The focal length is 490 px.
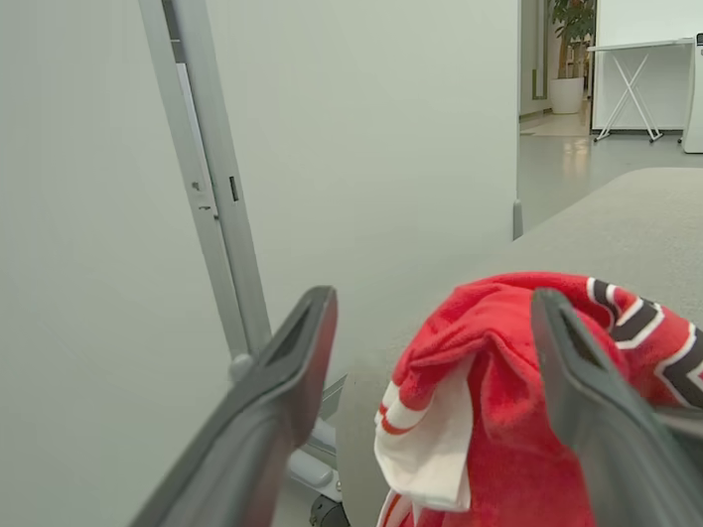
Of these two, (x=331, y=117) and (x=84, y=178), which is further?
(x=331, y=117)

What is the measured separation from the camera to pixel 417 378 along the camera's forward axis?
143 millimetres

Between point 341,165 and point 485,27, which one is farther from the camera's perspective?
point 485,27

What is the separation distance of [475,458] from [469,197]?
1.121 metres

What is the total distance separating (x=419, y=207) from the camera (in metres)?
1.062

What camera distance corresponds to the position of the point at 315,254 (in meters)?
0.851

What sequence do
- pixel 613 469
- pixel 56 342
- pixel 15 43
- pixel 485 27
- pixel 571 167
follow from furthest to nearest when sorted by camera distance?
pixel 571 167, pixel 485 27, pixel 56 342, pixel 15 43, pixel 613 469

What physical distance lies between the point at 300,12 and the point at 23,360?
1.939 feet

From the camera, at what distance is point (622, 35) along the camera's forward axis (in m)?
3.343

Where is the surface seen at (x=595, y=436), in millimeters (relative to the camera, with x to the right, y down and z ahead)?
(37, 27, 70)

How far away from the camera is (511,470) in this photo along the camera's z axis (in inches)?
5.37

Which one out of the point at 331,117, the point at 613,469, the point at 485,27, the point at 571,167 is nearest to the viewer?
the point at 613,469

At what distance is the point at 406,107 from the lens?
977 millimetres

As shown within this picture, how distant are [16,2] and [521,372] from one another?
60.3 centimetres

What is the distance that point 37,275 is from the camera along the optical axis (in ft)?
1.824

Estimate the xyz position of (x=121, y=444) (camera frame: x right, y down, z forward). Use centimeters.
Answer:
(-28.8, 23.0, 64.6)

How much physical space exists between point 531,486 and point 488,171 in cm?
122.0

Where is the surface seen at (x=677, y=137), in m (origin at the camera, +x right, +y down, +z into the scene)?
(2.471, -0.968, 3.403)

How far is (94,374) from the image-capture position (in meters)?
0.613

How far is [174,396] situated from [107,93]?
38.9 cm

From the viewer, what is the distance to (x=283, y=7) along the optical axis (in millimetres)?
736

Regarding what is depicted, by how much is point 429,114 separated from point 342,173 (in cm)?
29.3
